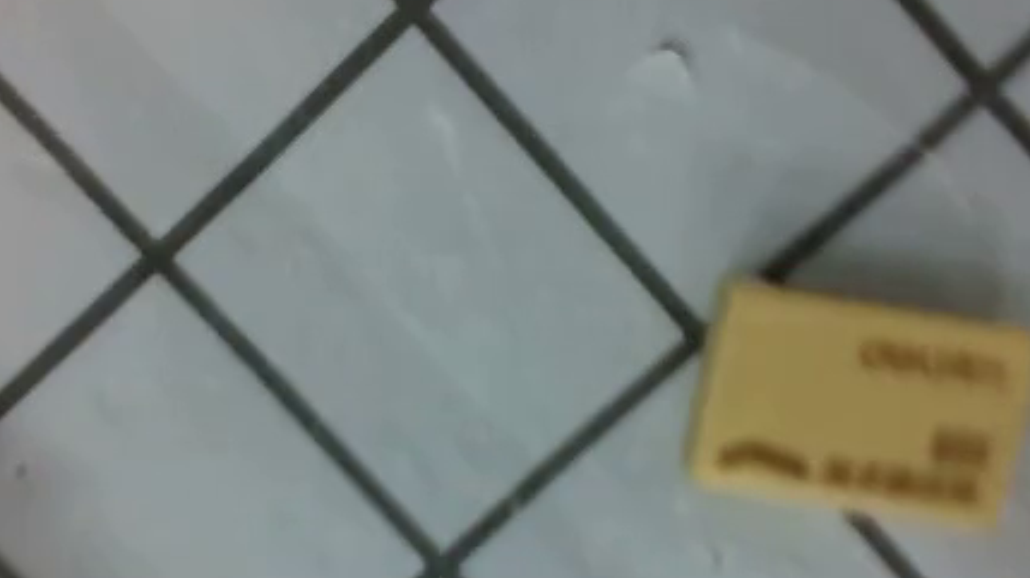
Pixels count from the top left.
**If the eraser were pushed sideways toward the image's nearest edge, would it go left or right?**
right

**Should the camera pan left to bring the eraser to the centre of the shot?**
no

